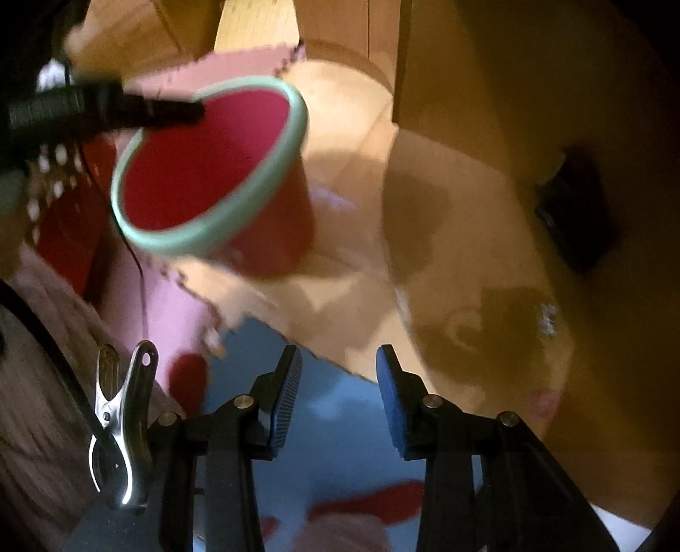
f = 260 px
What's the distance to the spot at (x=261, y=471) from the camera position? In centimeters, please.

Looks like 35.0 centimeters.

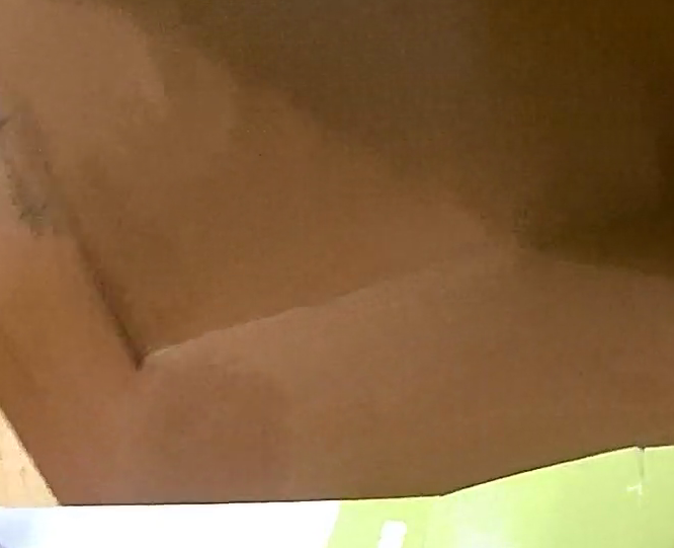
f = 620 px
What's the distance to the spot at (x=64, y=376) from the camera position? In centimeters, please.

Looks like 73.9 centimeters.

